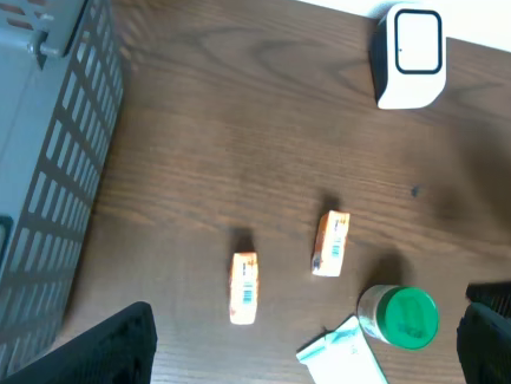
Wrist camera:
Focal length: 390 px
- Ignoring left-right and up-down, how far ahead of the fingers along the tool axis is the green lid? In cm, please. No need to be exact. Return JSON.
- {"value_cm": 24}
- do i go right to grab the green lid? Return JSON.
- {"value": true}
